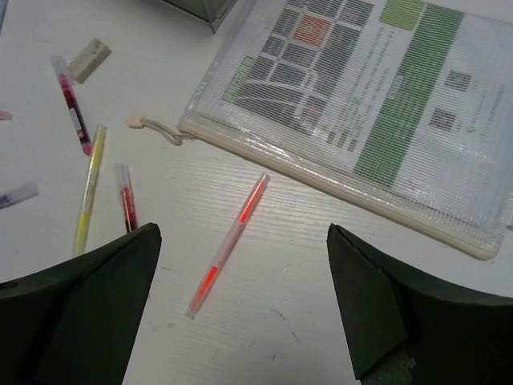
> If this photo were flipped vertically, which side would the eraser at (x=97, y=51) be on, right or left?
Left
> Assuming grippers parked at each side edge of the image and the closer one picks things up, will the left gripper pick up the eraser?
Yes
